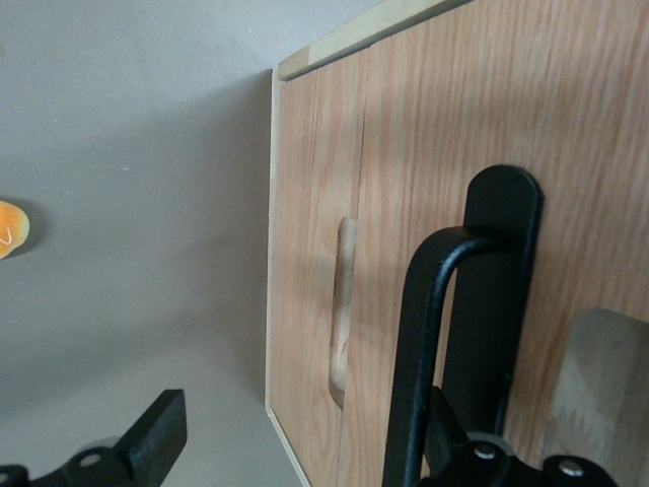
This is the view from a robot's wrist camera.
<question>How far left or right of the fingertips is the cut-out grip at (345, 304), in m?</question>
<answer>right by 0.023m</answer>
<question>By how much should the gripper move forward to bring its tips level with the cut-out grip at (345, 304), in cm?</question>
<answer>8.2cm</answer>
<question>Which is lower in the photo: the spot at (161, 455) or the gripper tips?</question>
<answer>the spot at (161, 455)</answer>
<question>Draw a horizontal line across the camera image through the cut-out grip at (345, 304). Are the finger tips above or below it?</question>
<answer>below</answer>
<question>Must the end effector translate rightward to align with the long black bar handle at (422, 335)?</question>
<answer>yes</answer>
